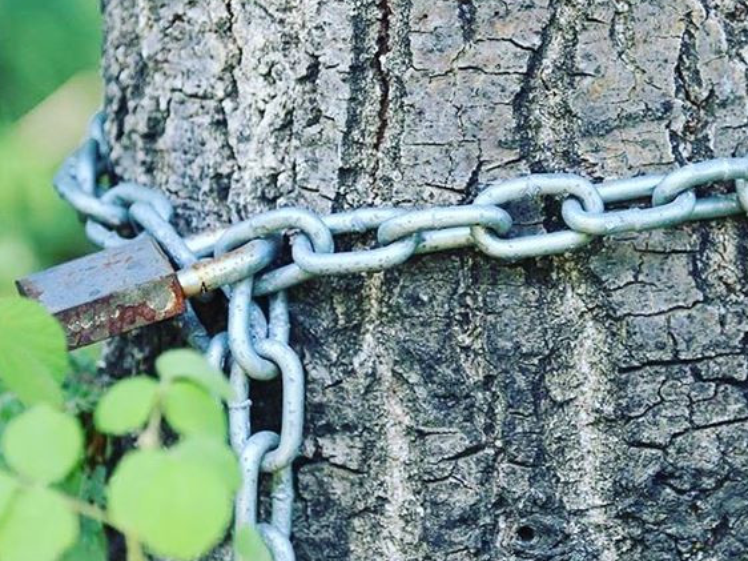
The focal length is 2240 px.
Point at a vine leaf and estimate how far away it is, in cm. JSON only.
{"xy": [171, 503], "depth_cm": 54.5}
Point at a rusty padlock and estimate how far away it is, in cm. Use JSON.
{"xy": [131, 285], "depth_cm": 73.3}
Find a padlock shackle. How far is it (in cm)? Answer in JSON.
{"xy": [226, 267], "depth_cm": 73.1}
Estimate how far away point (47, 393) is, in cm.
62.5
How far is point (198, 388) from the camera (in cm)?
58.1
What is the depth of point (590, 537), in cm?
75.2
